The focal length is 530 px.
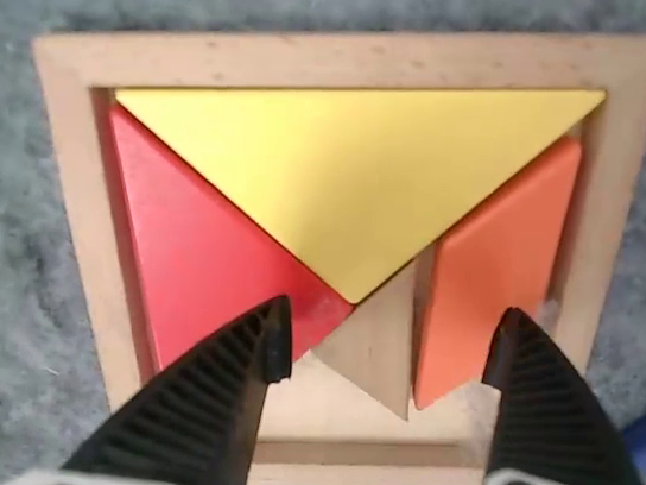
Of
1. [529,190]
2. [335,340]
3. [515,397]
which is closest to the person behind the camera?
[515,397]

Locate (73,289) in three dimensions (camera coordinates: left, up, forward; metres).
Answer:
(0.064, -0.012, 0.139)

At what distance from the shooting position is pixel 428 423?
0.500 ft

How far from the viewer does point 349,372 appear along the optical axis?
13.6 centimetres

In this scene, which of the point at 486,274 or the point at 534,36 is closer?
the point at 534,36

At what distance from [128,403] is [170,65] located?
63 mm

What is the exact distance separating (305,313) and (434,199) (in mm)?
40

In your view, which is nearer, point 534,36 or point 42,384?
point 534,36

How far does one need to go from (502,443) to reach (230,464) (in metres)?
0.043

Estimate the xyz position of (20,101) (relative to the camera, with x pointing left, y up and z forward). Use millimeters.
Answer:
(67, 31, 119)

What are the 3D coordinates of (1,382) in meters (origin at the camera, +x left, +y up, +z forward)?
(0.090, -0.039, 0.153)

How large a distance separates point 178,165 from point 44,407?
0.091 meters

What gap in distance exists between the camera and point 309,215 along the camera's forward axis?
0.118 meters

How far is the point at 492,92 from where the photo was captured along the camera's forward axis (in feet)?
0.345

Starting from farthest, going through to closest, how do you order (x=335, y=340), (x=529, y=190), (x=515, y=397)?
(x=335, y=340) > (x=529, y=190) > (x=515, y=397)

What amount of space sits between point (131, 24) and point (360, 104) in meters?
0.051

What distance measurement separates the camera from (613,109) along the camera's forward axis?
106mm

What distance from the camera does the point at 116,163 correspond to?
11.7cm

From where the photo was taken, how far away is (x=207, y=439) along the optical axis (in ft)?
0.284

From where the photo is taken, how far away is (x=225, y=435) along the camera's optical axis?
0.088 m

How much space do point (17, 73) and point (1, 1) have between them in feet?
0.047

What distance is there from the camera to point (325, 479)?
152 millimetres

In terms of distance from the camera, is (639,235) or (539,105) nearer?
(539,105)
